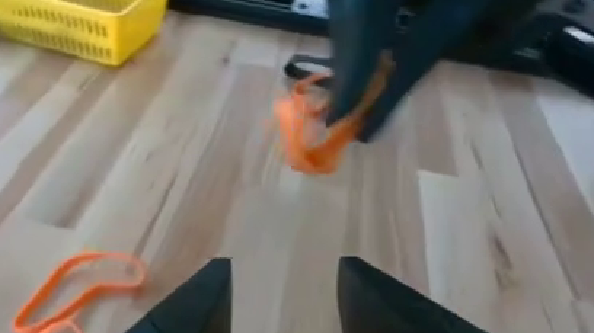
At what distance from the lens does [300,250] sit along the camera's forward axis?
11.74 inches

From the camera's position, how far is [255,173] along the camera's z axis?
1.133 ft

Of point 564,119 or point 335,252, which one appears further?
point 564,119

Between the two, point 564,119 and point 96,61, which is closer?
point 96,61

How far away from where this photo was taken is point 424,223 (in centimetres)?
33.7

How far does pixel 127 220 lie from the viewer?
291mm

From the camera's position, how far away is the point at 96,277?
0.255m

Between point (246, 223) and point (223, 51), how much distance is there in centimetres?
23.1

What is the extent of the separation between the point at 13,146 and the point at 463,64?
1.464 ft

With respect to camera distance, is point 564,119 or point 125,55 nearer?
point 125,55

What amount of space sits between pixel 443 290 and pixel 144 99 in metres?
0.274

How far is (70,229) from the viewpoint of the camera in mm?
278

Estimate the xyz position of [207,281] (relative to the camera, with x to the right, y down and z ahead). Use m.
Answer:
(-0.017, 0.022, 0.087)

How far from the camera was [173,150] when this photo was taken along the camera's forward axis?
0.350 m

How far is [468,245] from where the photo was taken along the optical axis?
0.328m

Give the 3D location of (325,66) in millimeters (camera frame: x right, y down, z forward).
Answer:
(25, -93, 453)

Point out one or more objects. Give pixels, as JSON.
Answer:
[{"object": "orange band", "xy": [306, 137]}]

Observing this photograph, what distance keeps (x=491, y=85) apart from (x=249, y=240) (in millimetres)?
336
